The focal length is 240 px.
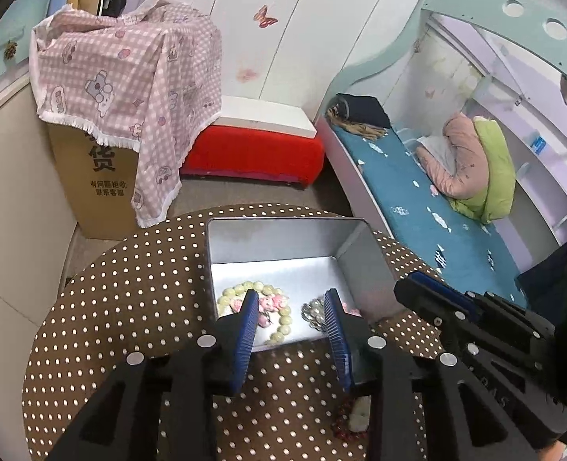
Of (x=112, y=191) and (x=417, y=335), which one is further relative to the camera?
(x=112, y=191)

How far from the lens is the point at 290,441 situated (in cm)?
13.7

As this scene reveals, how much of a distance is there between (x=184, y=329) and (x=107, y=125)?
56.9 centimetres

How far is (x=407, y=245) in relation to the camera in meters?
0.785

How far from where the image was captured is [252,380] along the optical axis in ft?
0.540

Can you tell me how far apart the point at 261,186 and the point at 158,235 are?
1192 millimetres

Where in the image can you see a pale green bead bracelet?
(249, 287)

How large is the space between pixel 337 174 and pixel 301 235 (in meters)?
1.055

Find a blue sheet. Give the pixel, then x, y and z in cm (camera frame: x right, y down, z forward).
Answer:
(430,208), at (71.2, -11.1, 102.5)

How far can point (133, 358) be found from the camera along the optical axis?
0.062 metres

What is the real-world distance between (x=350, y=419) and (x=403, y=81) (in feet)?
5.753

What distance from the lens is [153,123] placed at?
0.483m

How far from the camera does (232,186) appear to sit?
1.312 meters

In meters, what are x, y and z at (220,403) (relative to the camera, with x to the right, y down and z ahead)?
(-0.049, 0.130, 0.145)

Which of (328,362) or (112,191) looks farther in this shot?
(112,191)

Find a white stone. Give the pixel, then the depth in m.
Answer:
[357, 420], 0.153 m

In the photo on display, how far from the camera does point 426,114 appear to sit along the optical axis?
4.805ft

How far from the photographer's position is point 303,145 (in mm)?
1189

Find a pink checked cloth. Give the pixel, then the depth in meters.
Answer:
[135, 78], 0.412 meters

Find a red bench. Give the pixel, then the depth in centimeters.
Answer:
[253,153], 117.0 centimeters

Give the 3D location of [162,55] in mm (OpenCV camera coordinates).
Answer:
(-286, -408, 405)

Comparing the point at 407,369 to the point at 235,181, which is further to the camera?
the point at 235,181

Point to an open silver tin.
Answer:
(285, 234)
